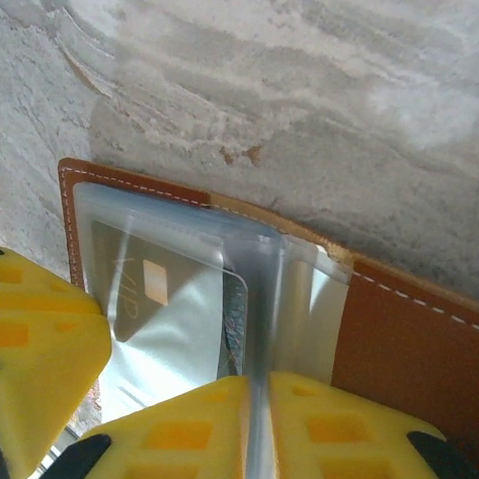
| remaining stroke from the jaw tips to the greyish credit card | 2.1 centimetres |
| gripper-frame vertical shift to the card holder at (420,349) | up 2.4 centimetres |
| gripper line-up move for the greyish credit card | left 2.9 centimetres; up 2.1 centimetres |
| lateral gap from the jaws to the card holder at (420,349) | right 2.9 centimetres |
